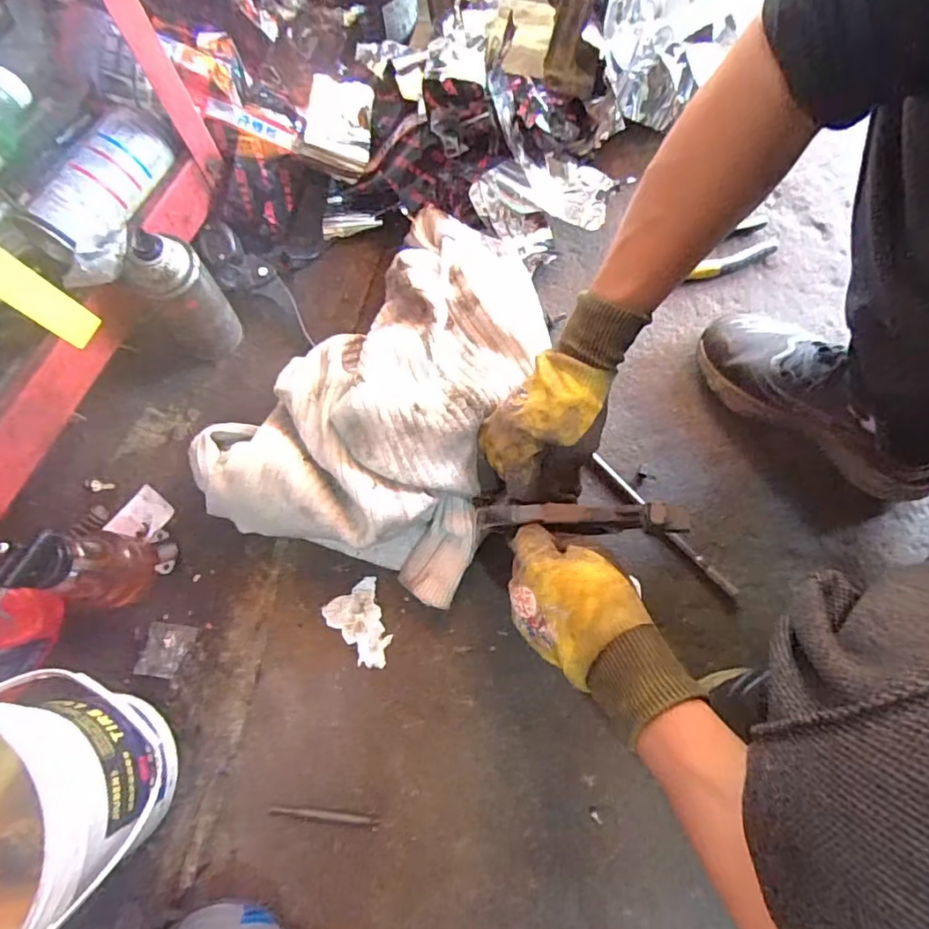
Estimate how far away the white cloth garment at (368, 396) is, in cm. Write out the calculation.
Edge pixels: (439, 210), (307, 542)
Actual size ≈ 34.7 cm
Apparent size = √((439 - 307)² + (542 - 210)²) = 357 px
Focal length ≈ 560 px
Distance = focal length × actual size / apparent size = 560 × 34.7 / 357 = 54.4 cm
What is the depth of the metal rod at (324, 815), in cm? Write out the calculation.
Edge pixels: (269, 810), (379, 821)
Actual size ≈ 9.6 cm
Apparent size = √((379 - 269)² + (821 - 810)²) = 111 px
Distance = focal length × actual size / apparent size = 560 × 9.6 / 111 = 48.4 cm
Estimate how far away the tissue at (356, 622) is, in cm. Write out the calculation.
Edge pixels: (335, 597), (384, 668)
Actual size ≈ 8.1 cm
Apparent size = √((384 - 335)² + (668 - 597)²) = 86 px
Distance = focal length × actual size / apparent size = 560 × 8.1 / 86 = 52.7 cm
